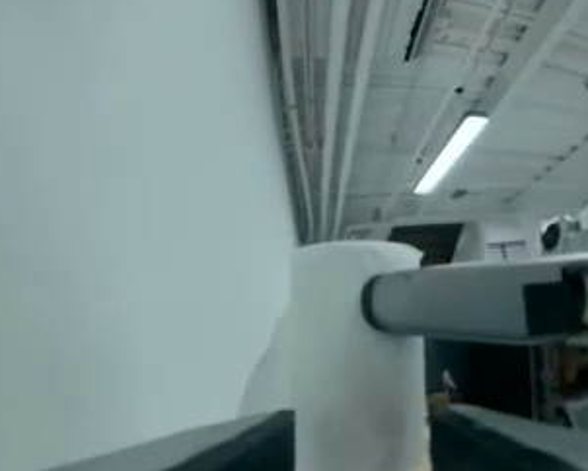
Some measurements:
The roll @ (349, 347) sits 11.3cm from the camera.
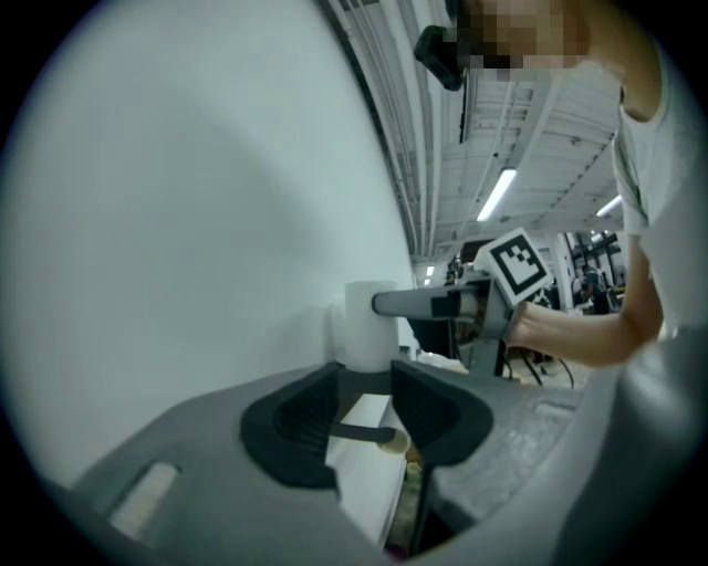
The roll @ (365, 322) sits 16.5cm from the camera.
